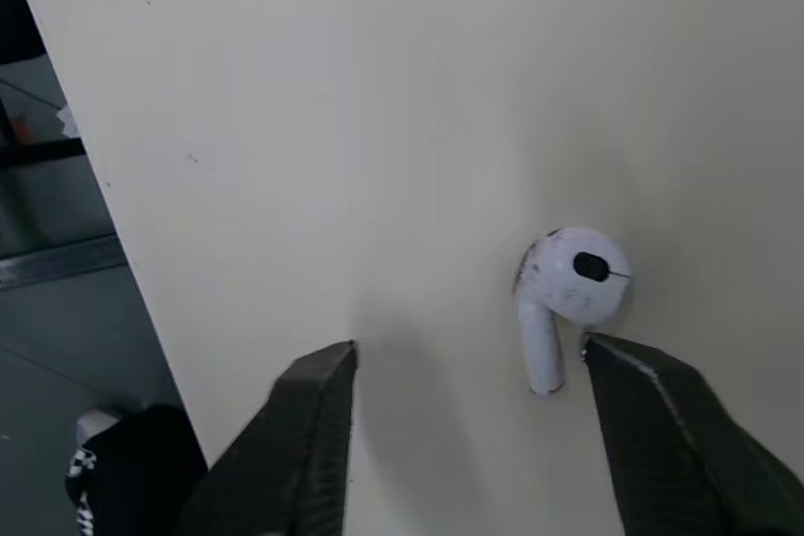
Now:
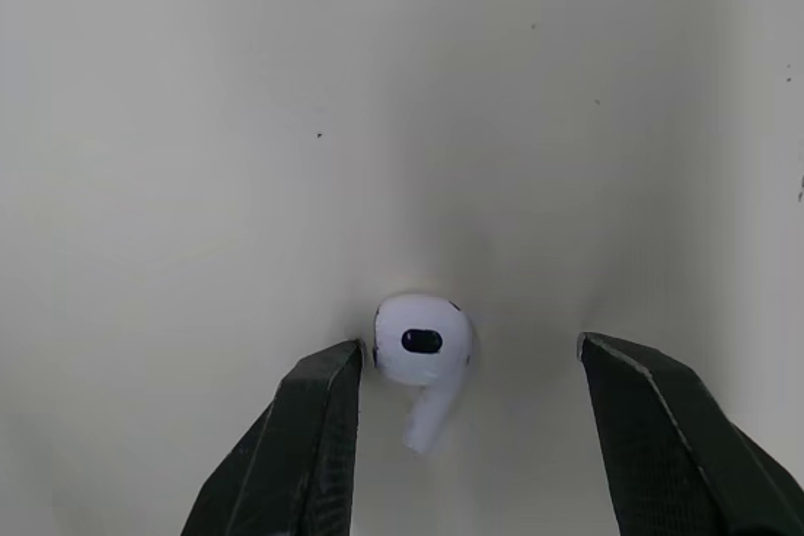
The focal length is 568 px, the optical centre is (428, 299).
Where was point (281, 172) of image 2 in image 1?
out of view
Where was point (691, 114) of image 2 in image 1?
out of view
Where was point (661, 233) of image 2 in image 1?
out of view
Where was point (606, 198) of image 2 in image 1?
out of view
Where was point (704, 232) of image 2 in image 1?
out of view
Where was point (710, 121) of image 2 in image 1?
out of view
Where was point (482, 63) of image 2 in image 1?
out of view
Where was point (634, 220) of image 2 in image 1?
out of view
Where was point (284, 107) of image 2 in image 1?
out of view
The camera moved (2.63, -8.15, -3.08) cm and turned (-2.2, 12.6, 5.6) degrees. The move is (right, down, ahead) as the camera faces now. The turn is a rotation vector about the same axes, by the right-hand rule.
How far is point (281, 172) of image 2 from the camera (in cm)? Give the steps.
Same point in image 1: out of view, so can't triangulate
Depth by eye ≈ 9.2 cm
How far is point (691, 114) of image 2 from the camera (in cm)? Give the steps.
Same point in image 1: out of view, so can't triangulate
Depth by eye ≈ 9.0 cm
